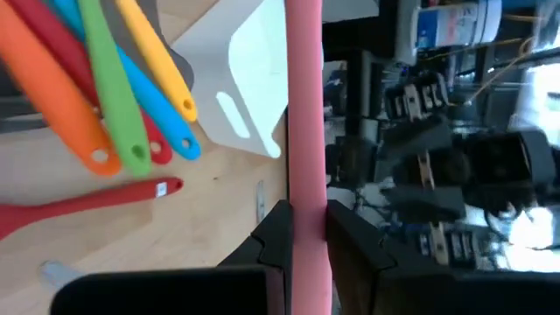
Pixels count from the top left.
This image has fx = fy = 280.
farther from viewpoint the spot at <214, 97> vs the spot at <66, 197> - the spot at <214, 97>
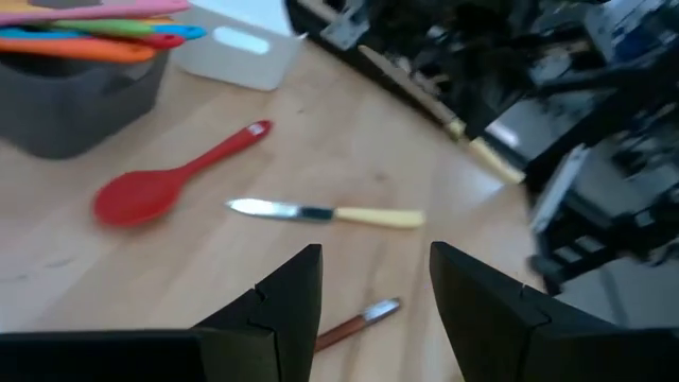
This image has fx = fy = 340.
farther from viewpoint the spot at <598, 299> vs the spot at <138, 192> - the spot at <598, 299>
